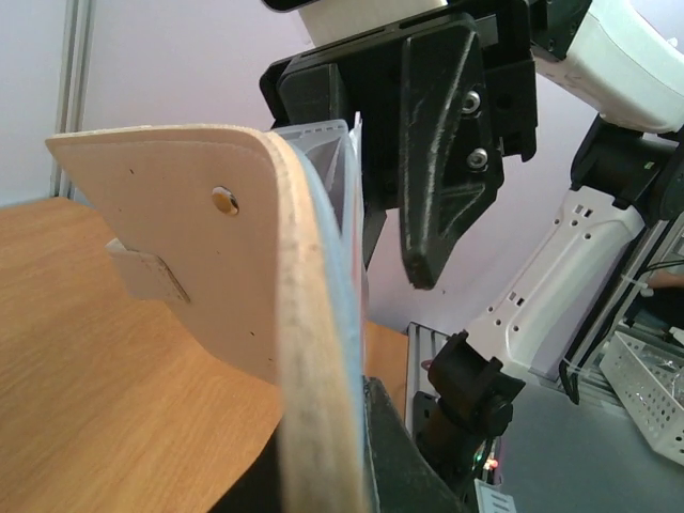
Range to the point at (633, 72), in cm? 29.5 cm.
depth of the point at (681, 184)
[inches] 13.9 in.
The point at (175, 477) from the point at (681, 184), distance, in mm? 504 mm.
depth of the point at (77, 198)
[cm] 80.5 cm.
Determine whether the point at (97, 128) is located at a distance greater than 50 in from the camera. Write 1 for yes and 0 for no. 0
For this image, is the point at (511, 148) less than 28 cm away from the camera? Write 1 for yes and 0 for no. 1
